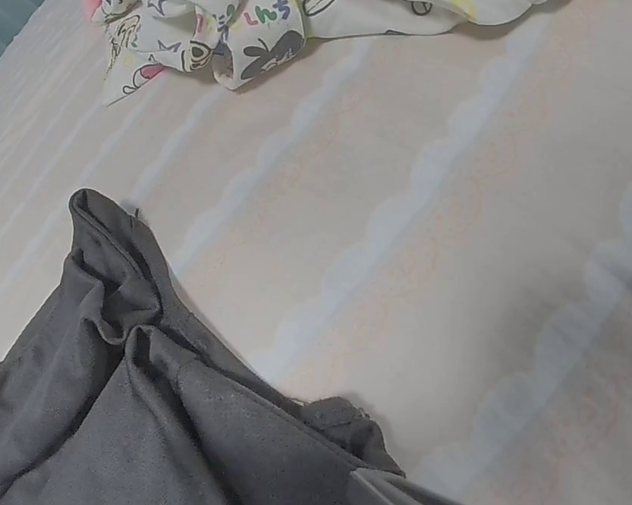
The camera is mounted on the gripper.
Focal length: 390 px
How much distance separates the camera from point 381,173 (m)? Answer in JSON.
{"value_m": 0.175}

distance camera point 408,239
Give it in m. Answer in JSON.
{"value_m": 0.157}

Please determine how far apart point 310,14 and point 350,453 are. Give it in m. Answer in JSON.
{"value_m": 0.218}

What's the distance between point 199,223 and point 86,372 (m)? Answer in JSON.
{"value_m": 0.099}

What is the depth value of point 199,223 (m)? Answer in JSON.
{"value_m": 0.205}

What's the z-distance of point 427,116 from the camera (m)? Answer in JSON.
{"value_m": 0.178}

